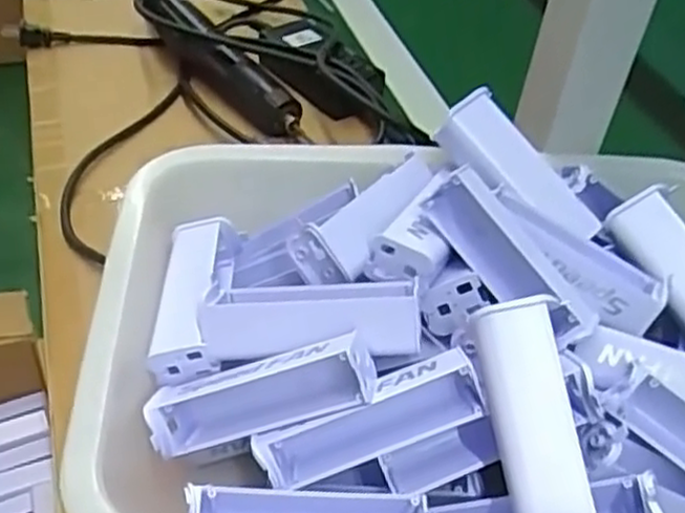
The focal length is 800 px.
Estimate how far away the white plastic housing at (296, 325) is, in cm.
36.6
